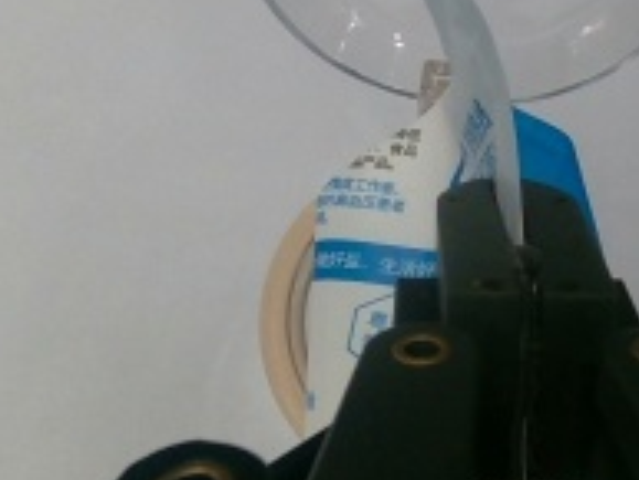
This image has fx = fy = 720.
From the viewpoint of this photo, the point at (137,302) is 26.8 cm away.
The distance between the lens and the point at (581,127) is 26.4 cm.
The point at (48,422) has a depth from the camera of 26.1 cm.
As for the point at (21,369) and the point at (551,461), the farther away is the point at (21,369).
